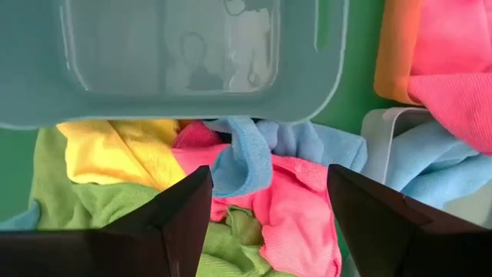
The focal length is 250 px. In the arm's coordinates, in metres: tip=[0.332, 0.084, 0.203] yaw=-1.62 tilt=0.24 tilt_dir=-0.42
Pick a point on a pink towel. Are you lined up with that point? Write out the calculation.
Pink towel: pixel (290, 206)
Going straight down, the gripper lands at: (247, 145)
Gap right in the picture ~ 0.045 m
Gap up in the picture ~ -0.064 m
Picture right, in the arm's axes = (cos(yaw), sin(yaw)) = (cos(-1.62), sin(-1.62)) = (-0.049, -0.999)
Picture up, in the arm's axes = (-sin(yaw), cos(yaw)) = (0.999, -0.049)
Move = gap right * picture right + gap up * picture up = 0.045 * (-0.049, -0.999) + (-0.064) * (0.999, -0.049) = (-0.066, -0.042) m
Goal = tip + move = (0.332, 0.084) + (-0.066, -0.042) = (0.266, 0.042) m
Length of the move = sqrt((-0.066)**2 + (-0.042)**2) = 0.078 m
Lined up (within 0.02 m)? 0.078 >= 0.02, so no
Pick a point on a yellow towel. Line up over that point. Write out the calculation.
Yellow towel: pixel (118, 152)
Going straight down, the gripper lands at: (247, 145)
Gap right in the picture ~ -0.125 m
Gap up in the picture ~ -0.015 m
Picture right, in the arm's axes = (cos(yaw), sin(yaw)) = (cos(-1.62), sin(-1.62)) = (-0.049, -0.999)
Picture up, in the arm's axes = (-sin(yaw), cos(yaw)) = (0.999, -0.049)
Move = gap right * picture right + gap up * picture up = -0.125 * (-0.049, -0.999) + (-0.015) * (0.999, -0.049) = (-0.009, 0.126) m
Goal = tip + move = (0.332, 0.084) + (-0.009, 0.126) = (0.323, 0.210) m
Length of the move = sqrt((-0.009)**2 + 0.126**2) = 0.126 m
Already lined up (within 0.02 m)? 0.126 >= 0.02, so no
